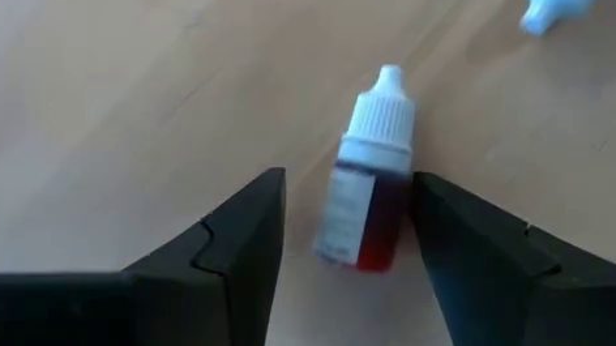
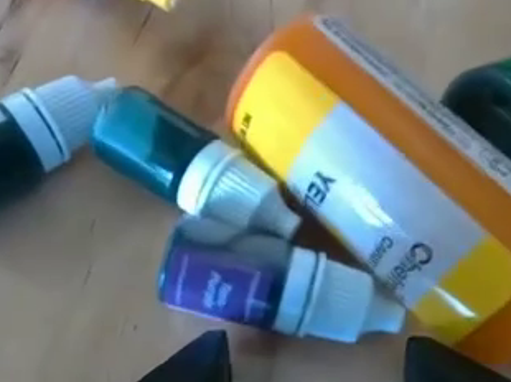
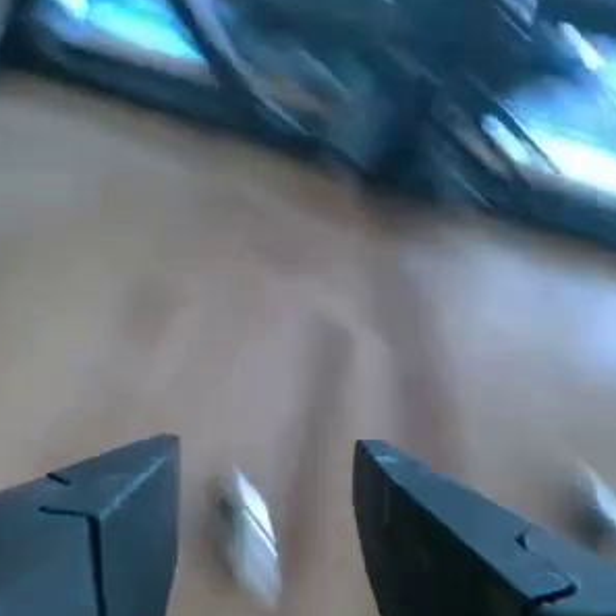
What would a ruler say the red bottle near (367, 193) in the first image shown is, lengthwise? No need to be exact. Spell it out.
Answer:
Five centimetres.
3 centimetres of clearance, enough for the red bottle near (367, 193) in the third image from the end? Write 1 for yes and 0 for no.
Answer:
1
